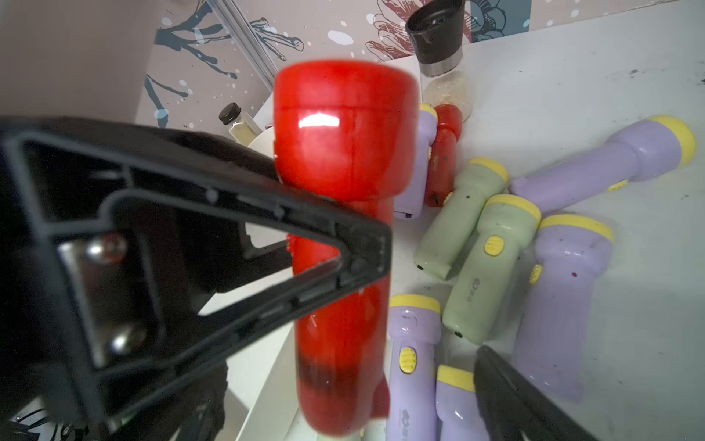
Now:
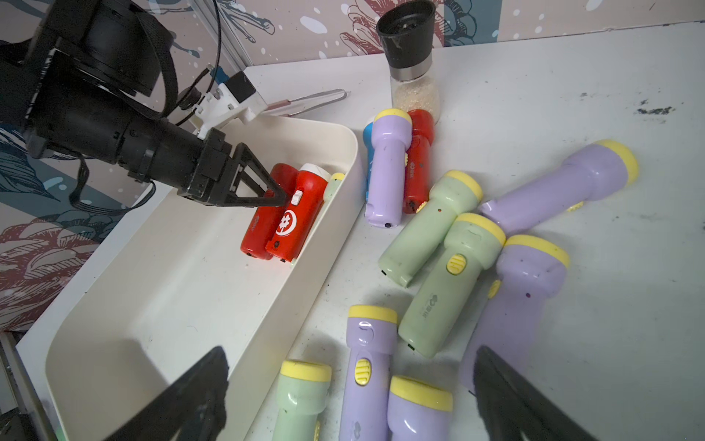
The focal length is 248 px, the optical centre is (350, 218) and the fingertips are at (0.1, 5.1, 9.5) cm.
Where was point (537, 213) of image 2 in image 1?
[575, 191]
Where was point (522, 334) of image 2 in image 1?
[574, 317]
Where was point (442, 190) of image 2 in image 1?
[466, 177]
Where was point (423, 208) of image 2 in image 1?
[450, 198]
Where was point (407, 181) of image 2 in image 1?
[429, 174]
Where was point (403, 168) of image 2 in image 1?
[426, 162]
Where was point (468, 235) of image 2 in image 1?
[502, 215]
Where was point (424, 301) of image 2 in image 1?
[466, 285]
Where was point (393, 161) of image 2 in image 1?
[418, 155]
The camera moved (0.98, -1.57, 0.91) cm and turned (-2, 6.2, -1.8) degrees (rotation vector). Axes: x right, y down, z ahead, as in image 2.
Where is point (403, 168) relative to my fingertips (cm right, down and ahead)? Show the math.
In image 1: (426, 162)
Lens distortion: small
Without the rotation = (426, 162) rotated by (2, -6.2, 1.8) degrees = (400, 156)
Parallax in y = 156 - 168 = -12 px
Pixels from centre = 156 - 218 = -62 px
Depth = (focal length * move down - pixels from centre * move ahead) / parallax = (248 * (-1.57) - (-62) * 0.91) / (-12) = (-389.36 - (-56.42)) / (-12) = -332.94 / (-12) = 27.7 cm
Right of the camera ≈ 5.9 cm
Down from the camera ≈ -5.1 cm
From the fingertips = (right, down, depth) - fingertips = (5.9, -5.1, 27.7) - (0.1, 5.1, 9.5) = (5.8, -10.2, 18.2) cm
Between the fingers? no
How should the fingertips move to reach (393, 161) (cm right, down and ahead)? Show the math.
In image 1: (418, 155)
Lens distortion: small
Without the rotation = (418, 155) rotated by (2, -6.2, 1.8) degrees = (392, 149)
Parallax in y = 149 - 161 = -12 px
Pixels from centre = 149 - 218 = -69 px
Depth = (focal length * move down - pixels from centre * move ahead) / parallax = (248 * (-1.57) - (-69) * 0.91) / (-12) = (-389.36 - (-62.79)) / (-12) = -326.57 / (-12) = 27.2 cm
Right of the camera ≈ 4.7 cm
Down from the camera ≈ -5.8 cm
From the fingertips = (right, down, depth) - fingertips = (4.7, -5.8, 27.2) - (0.1, 5.1, 9.5) = (4.6, -10.9, 17.7) cm
Between the fingers? no
